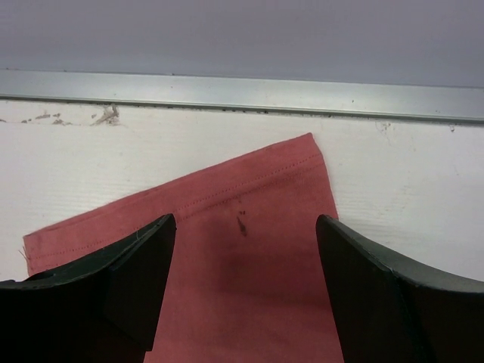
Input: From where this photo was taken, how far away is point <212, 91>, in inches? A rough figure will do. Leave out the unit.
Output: 7
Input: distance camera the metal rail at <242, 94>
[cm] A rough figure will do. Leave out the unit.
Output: 19
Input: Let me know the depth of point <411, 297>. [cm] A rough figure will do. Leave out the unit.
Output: 6
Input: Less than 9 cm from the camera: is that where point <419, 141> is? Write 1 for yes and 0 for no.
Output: 0
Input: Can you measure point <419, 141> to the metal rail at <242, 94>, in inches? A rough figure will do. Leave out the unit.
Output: 4
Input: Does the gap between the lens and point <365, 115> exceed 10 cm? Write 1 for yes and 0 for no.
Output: 1
